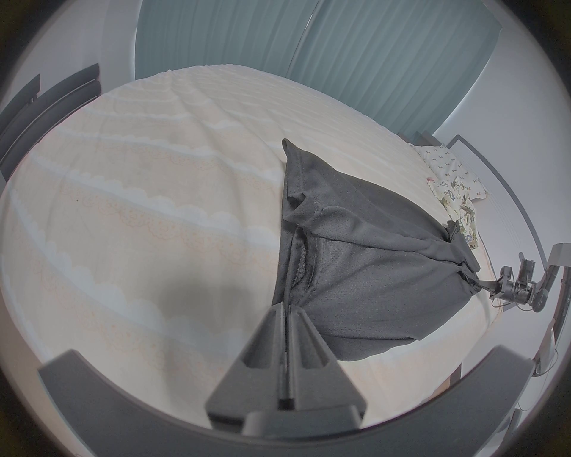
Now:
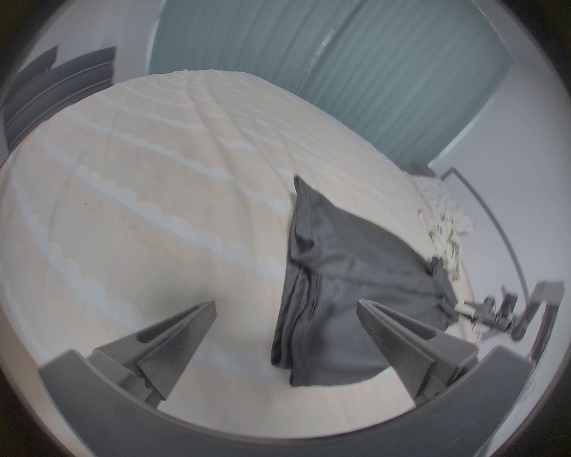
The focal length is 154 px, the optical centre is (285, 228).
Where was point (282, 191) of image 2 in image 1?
[273, 160]
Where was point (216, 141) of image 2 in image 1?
[201, 124]
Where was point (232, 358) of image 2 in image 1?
[221, 339]
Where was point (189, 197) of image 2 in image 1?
[174, 177]
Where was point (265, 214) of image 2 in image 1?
[255, 184]
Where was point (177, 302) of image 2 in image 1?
[161, 278]
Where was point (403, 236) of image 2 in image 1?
[414, 203]
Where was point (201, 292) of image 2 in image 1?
[185, 266]
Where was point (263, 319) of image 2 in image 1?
[257, 293]
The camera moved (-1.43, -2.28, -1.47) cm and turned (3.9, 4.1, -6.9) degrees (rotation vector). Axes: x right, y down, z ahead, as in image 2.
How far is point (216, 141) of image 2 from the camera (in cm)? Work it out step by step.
In image 1: (201, 124)
Lens distortion: too large to triangulate
Estimated depth ≈ 19.1 cm
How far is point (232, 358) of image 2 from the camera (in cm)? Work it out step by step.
In image 1: (221, 339)
Lens distortion: too large to triangulate
Estimated depth ≈ 8.0 cm
